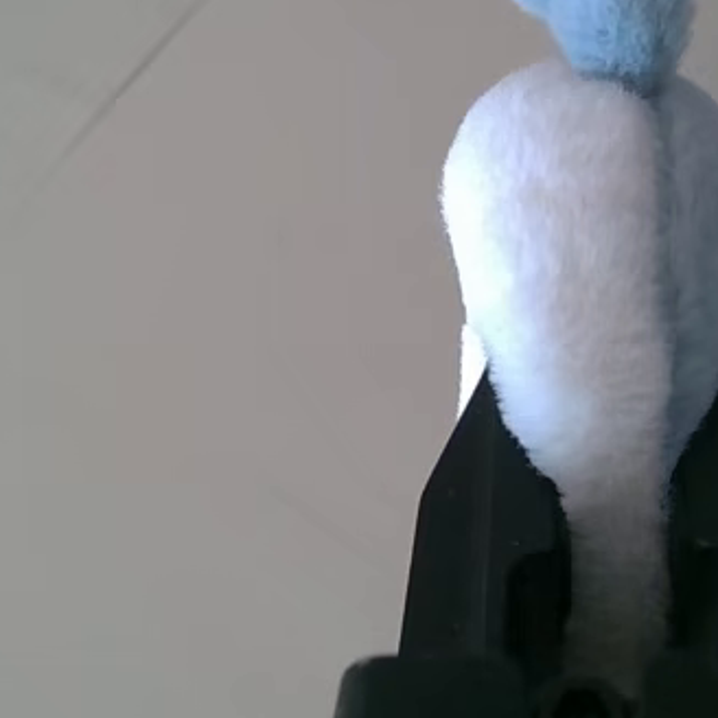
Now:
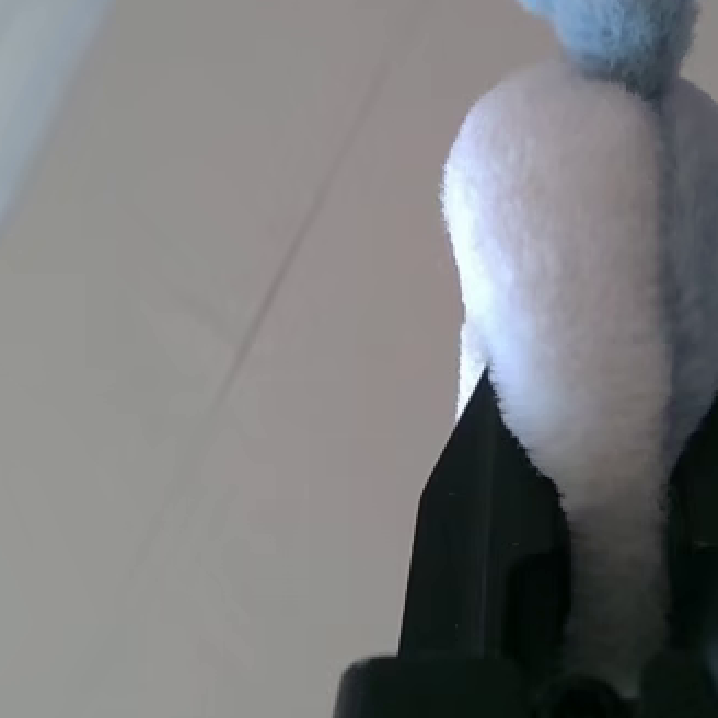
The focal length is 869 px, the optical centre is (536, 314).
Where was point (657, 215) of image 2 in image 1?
moved
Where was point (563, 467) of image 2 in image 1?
moved
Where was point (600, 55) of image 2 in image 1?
moved
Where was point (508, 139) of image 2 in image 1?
moved
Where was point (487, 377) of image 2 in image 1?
on the gripper
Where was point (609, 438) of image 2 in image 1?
moved
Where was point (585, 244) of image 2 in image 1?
moved
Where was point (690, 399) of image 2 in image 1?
on the gripper
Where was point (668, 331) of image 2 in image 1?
moved
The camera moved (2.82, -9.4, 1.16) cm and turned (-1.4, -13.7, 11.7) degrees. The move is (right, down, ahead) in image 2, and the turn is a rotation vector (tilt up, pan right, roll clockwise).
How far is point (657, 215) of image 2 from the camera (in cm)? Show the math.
Match in image 1: it moved, so can't triangulate
Estimated depth ≈ 9.0 cm
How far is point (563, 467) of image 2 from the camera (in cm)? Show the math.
Match in image 1: it moved, so can't triangulate
Estimated depth ≈ 9.2 cm
